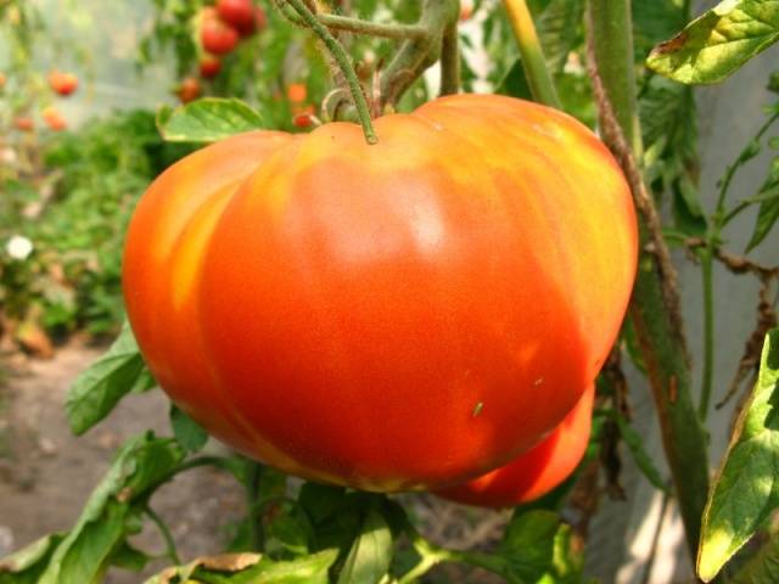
> Which is the more distant of the tomato stem at <369, 27> and the green stalk at <707, 331>?
The more distant is the green stalk.
> Give an estimate of the overall length of the large ripe tomato at <387, 288>. Answer in millimeters.
Roughly 107 millimetres.
> which of the large ripe tomato at <387, 288> and the small red tomato in background at <532, 465> does the camera see from farther away
It would be the small red tomato in background.
